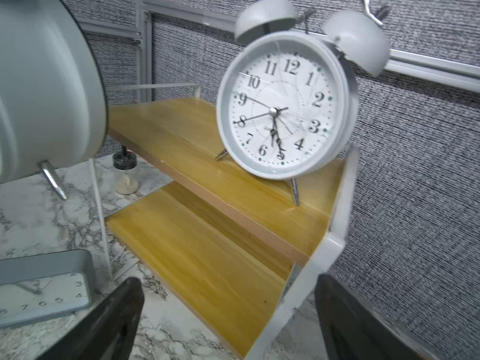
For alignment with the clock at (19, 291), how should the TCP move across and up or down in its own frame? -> Left: 32.6 centimeters; down: 20.3 centimeters
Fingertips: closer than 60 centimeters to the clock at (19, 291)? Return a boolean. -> True
